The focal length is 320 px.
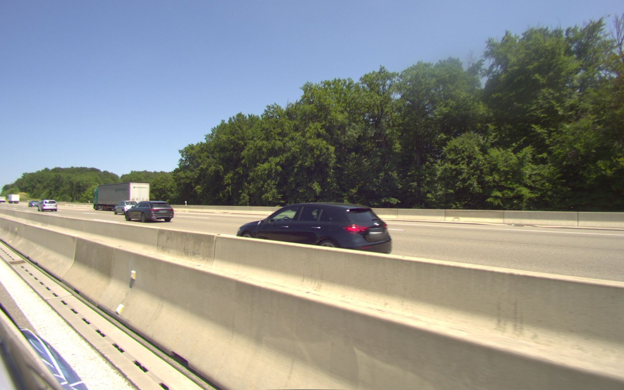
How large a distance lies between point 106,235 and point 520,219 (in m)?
21.0

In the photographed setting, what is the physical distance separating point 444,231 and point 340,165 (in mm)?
40891

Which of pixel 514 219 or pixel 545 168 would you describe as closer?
pixel 514 219

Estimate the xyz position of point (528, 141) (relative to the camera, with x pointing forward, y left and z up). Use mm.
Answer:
(39953, -27230, 6328)

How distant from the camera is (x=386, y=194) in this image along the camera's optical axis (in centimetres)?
5272

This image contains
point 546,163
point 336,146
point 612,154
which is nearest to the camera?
point 612,154

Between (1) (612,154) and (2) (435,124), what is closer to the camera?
(1) (612,154)

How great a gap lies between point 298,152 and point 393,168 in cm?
1558

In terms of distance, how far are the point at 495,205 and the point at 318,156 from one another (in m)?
27.0

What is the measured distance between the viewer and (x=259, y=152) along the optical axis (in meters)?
60.8

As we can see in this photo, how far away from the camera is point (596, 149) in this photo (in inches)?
1289

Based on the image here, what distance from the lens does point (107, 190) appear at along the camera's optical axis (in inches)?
1908

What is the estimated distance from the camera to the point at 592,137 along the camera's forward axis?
30.1 metres

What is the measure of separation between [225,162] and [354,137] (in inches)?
1534

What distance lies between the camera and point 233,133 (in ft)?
254

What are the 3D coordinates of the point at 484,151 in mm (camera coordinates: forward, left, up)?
(39380, -21493, 5016)

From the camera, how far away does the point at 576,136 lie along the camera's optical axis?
31.5 m

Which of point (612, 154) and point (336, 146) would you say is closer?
point (612, 154)

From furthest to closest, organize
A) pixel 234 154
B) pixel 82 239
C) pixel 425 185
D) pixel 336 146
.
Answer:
pixel 234 154, pixel 336 146, pixel 425 185, pixel 82 239

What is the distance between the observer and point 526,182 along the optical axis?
34642 mm

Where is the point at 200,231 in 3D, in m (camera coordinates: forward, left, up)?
(16.10, 5.29, -1.83)

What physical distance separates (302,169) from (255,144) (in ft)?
38.8

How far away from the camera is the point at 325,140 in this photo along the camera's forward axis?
2147 inches
